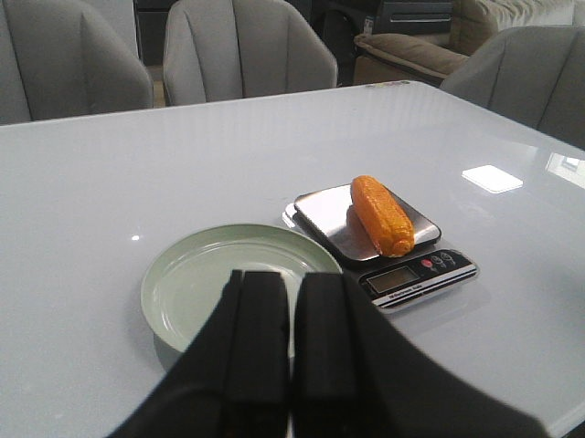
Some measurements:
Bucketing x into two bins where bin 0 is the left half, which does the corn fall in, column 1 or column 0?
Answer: Column 1
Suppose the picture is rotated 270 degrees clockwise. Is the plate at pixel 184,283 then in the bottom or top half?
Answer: Bottom
